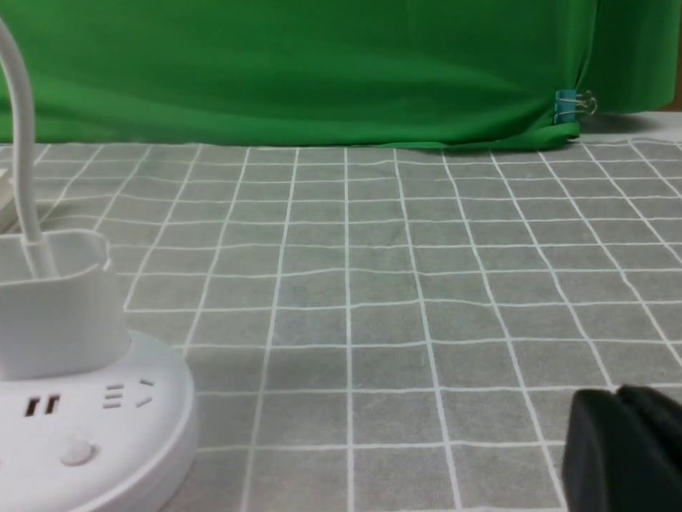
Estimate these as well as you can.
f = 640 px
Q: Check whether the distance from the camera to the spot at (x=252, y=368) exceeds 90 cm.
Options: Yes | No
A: No
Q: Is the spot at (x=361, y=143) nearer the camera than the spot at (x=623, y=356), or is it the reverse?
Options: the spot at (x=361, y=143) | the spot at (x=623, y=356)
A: the spot at (x=623, y=356)
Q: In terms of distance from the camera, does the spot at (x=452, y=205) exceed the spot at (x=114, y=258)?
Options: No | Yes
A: Yes
